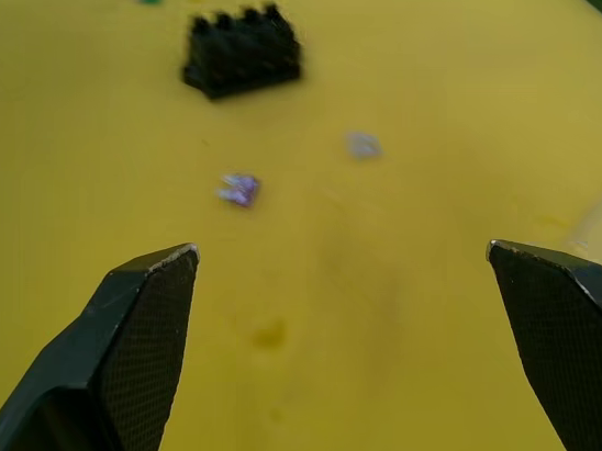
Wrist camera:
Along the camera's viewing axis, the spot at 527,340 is 9cm out.
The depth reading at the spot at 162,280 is 8cm.
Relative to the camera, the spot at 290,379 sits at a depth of 18cm.
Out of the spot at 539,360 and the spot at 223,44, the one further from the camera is the spot at 223,44.
